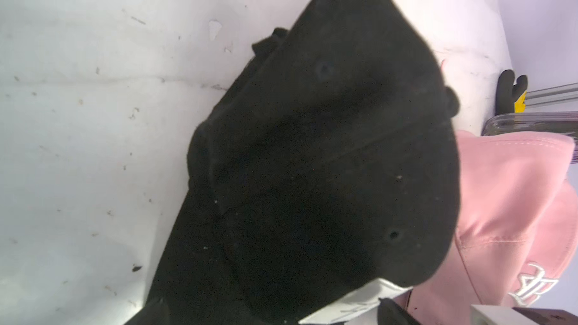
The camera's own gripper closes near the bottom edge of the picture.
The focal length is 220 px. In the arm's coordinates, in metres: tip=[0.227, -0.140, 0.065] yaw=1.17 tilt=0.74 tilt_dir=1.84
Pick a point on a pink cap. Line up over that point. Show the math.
Pink cap: at (519, 226)
Where the gripper would land: (235, 276)
Error right in the picture ≈ 0.220 m
Error up in the picture ≈ 0.016 m
Picture right, in the arm's axes = (cos(yaw), sin(yaw)) = (cos(1.17), sin(1.17)) = (0.390, 0.921)
Picture up, in the arm's axes = (-sin(yaw), cos(yaw)) = (-0.921, 0.390)
Move = error right · picture right + error up · picture up = 0.220 · (0.390, 0.921) + 0.016 · (-0.921, 0.390) = (0.071, 0.209) m
Goal = tip + move = (0.227, -0.140) + (0.071, 0.209) = (0.298, 0.069) m
Distance to move = √(0.071² + 0.209²) = 0.221 m
Already lined up (within 0.02 m)? 0.221 ≥ 0.02, so no
